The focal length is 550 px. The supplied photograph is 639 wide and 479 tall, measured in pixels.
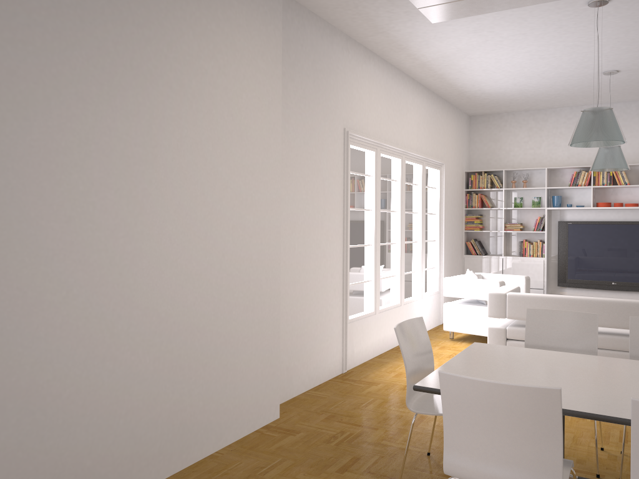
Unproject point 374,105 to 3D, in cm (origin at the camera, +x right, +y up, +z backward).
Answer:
(63, 141, -634)

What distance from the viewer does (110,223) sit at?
2.96 meters

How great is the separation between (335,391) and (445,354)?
200cm

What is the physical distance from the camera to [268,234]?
4219 millimetres

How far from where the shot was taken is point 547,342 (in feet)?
13.0

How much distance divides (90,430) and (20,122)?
158 cm

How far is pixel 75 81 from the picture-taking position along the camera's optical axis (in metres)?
2.76

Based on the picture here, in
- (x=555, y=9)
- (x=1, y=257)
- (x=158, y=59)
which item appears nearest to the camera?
(x=1, y=257)

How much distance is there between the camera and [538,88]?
7.90 m

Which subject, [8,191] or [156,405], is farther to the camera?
[156,405]

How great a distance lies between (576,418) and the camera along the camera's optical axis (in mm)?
4403

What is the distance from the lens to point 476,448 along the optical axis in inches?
89.9

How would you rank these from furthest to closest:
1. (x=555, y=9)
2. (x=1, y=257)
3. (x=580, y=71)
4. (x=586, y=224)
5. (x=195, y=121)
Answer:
(x=586, y=224) → (x=580, y=71) → (x=555, y=9) → (x=195, y=121) → (x=1, y=257)

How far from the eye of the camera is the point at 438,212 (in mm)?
8467

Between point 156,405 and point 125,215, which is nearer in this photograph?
point 125,215

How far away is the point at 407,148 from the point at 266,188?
3496 mm

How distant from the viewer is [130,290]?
308 centimetres

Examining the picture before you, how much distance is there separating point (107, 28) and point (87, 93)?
388mm

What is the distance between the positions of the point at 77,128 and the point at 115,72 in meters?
0.41

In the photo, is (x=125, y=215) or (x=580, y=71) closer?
(x=125, y=215)

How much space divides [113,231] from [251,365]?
159 cm

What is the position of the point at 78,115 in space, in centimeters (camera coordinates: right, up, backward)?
(-121, 56, -278)

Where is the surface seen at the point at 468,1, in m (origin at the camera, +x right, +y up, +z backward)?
(1.19, 1.81, -4.42)
